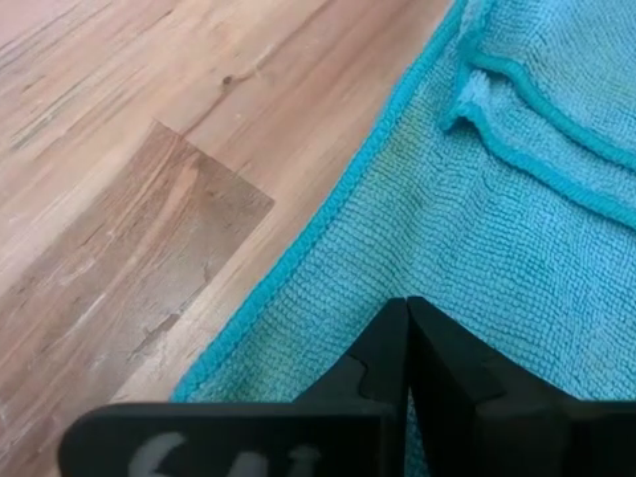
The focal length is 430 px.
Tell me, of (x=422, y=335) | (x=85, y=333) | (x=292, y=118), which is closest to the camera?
(x=422, y=335)

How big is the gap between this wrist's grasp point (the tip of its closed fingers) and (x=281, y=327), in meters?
0.03

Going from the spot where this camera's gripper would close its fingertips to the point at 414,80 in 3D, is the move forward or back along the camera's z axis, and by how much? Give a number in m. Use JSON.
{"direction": "forward", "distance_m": 0.026}

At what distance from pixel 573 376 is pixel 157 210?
0.12 metres

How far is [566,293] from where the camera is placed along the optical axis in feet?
0.37

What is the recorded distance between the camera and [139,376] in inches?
3.98

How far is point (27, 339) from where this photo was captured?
0.10m

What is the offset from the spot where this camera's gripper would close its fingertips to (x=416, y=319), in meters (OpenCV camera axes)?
(-0.001, -0.003, -0.019)

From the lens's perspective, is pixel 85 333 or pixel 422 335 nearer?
pixel 422 335

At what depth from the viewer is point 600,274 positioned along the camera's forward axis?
0.378ft

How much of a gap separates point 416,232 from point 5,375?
0.10m

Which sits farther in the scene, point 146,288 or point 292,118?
point 292,118

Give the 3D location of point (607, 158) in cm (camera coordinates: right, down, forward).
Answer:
(9.1, -2.5, 12.5)

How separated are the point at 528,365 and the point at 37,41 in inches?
6.35

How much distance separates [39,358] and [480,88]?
0.14m

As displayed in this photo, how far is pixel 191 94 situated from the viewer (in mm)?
128

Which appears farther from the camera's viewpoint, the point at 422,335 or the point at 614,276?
the point at 614,276

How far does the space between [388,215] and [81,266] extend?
0.08 m

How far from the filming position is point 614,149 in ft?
0.41

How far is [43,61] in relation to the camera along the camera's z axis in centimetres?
12.7

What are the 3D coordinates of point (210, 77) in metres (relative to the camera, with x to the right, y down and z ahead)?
(-0.031, -0.048, 0.131)

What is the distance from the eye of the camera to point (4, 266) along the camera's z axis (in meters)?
0.11

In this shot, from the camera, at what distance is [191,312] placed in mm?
107

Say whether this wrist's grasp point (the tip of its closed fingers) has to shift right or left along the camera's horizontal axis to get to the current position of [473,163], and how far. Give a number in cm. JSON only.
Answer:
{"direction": "right", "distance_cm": 2.5}

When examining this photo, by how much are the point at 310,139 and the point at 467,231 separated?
5.2 centimetres

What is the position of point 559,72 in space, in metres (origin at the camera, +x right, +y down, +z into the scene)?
(0.077, -0.053, 0.130)

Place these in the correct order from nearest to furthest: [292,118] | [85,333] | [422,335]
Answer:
1. [422,335]
2. [85,333]
3. [292,118]
